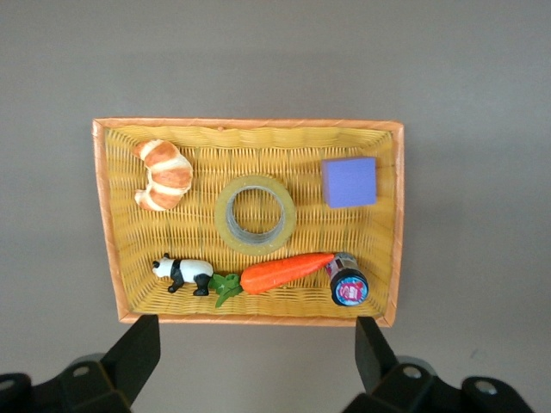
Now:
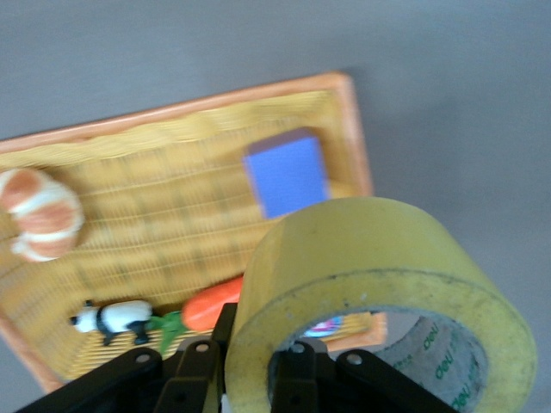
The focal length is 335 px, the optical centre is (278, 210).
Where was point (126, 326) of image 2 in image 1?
[194, 277]
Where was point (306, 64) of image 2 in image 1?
[371, 116]
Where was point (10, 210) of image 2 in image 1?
[151, 166]
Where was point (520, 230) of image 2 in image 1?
[501, 266]
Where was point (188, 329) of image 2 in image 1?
[242, 290]
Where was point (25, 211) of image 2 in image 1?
[162, 168]
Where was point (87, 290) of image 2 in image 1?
[168, 245]
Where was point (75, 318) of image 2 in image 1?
[156, 263]
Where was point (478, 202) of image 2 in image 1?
[472, 238]
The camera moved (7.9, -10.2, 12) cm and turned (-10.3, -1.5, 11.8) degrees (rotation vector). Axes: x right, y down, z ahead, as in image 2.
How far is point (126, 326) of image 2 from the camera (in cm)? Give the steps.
Same point in image 1: (194, 277)
Lens distortion: small
Corrected for the turn = (194, 277) rotated by (10.3, 1.5, -11.8) degrees = (214, 230)
Disparity in y = 230 - 326 = -96 px
Pixels from centre = 230 - 210 = 20 px
Depth = (focal length · move down - pixels from centre · move ahead) / disparity = (335 · (-10.2) - 20 · 12) / (-96) = (-3417 - 240) / (-96) = -3657 / (-96) = 38.1 cm
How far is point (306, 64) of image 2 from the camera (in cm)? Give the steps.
Same point in image 1: (371, 116)
Lens distortion: small
Corrected for the turn = (371, 116) rotated by (10.3, 1.5, -11.8) degrees = (358, 26)
Disparity in x = 358 - 306 = 52 px
Pixels from centre = 358 - 278 = 80 px
Depth = (focal length · move right - pixels from centre · move ahead) / disparity = (335 · 7.9 - 80 · 12) / 52 = (2646.5 - 960) / 52 = 1686.5 / 52 = 32.4 cm
